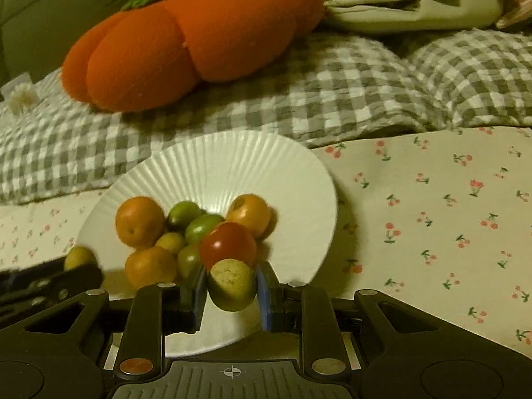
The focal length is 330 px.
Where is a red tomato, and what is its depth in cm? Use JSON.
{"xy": [229, 241], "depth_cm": 20.2}
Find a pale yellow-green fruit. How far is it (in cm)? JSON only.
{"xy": [231, 281], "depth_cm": 12.2}
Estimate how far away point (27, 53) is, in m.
0.835
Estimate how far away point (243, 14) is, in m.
0.286
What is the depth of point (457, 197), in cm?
21.7
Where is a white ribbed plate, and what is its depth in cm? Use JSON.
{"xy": [209, 170], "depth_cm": 30.0}
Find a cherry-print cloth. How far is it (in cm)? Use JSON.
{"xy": [465, 226], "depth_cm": 19.9}
